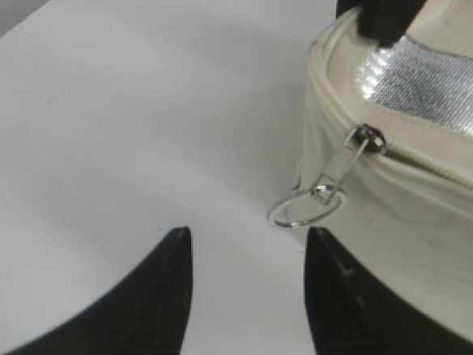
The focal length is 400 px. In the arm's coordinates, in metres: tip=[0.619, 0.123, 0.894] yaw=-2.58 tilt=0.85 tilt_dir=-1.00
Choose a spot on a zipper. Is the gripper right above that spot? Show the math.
Zipper: pixel (417, 156)
Going straight down, the gripper lands at: (246, 310)
Error right in the picture ~ 0.054 m
Error up in the picture ~ 0.033 m
Picture right, in the arm's axes = (cos(yaw), sin(yaw)) = (cos(-2.58), sin(-2.58)) = (-0.846, -0.533)
Picture up, in the arm's axes = (-sin(yaw), cos(yaw)) = (0.533, -0.846)
Move = error right * picture right + error up * picture up = 0.054 * (-0.846, -0.533) + 0.033 * (0.533, -0.846) = (-0.028, -0.057) m
Goal = tip + move = (0.619, 0.123) + (-0.028, -0.057) = (0.591, 0.066) m
Distance to move = sqrt((-0.028)**2 + (-0.057)**2) = 0.064 m
Lined up (within 0.02 m)? 0.064 >= 0.02, so no
